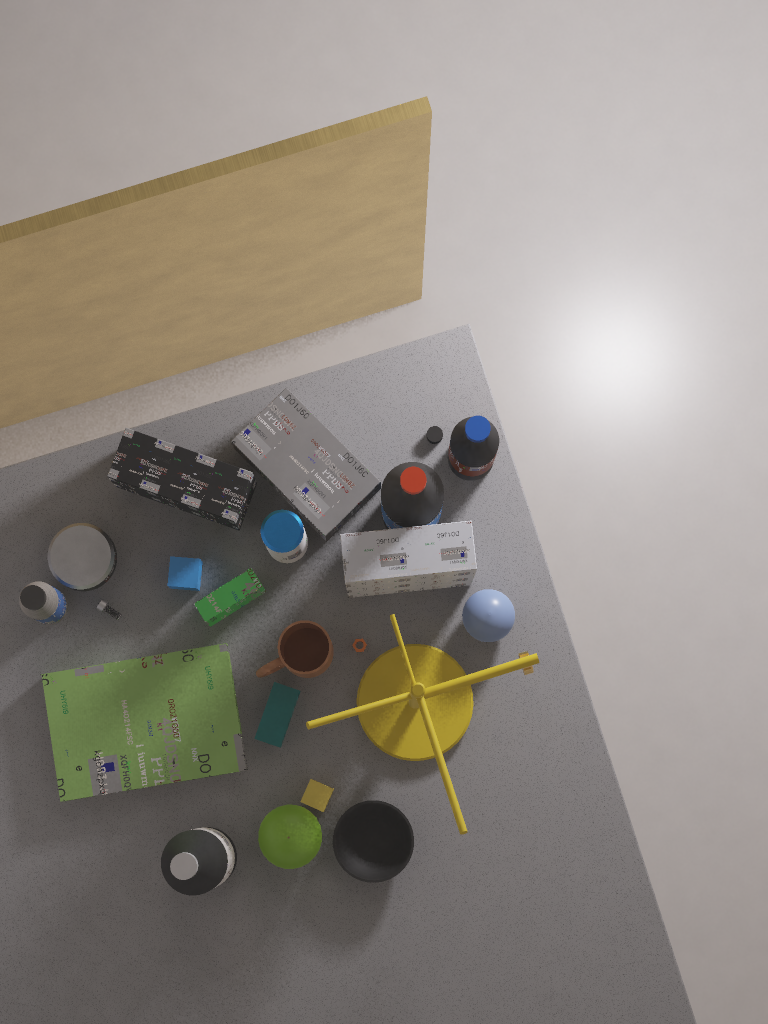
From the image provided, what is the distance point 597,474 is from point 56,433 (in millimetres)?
889

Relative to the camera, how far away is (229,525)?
271.7 cm

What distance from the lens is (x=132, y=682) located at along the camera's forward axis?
2691 mm

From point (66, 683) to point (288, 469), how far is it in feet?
1.275

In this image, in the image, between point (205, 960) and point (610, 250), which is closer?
point (205, 960)

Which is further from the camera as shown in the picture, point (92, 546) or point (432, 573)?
point (92, 546)

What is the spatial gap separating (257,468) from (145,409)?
2.801ft

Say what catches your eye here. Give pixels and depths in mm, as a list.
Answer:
- bottle (411, 496): 2479 mm
- box (408, 559): 2532 mm

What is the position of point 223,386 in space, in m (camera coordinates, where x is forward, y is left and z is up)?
(3.510, 0.264, 0.206)

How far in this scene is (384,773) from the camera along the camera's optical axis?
2.701 meters

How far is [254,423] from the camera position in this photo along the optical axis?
8.845 feet

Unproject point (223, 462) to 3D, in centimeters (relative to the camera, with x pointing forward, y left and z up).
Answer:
(265.6, 20.0, 6.2)

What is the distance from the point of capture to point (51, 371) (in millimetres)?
3228

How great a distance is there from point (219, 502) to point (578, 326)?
105.8 centimetres

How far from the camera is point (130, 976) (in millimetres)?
2671

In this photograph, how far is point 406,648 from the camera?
106.58 inches

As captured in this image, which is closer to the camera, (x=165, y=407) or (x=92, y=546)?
(x=92, y=546)

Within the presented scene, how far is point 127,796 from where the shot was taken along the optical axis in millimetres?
2699
